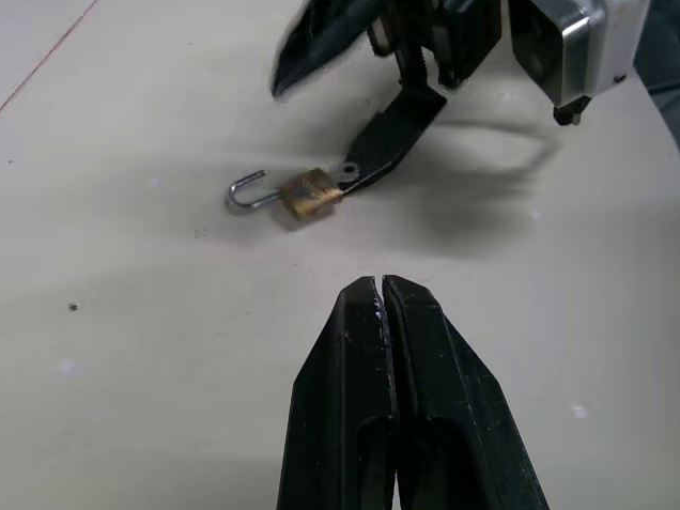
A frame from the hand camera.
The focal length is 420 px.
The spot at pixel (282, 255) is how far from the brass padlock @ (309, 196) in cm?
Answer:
3.1 centimeters
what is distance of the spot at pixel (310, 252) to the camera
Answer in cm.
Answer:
18.4 centimeters
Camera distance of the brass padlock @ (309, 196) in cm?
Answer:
19.2 centimeters
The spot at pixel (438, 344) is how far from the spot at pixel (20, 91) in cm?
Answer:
29.5 centimeters
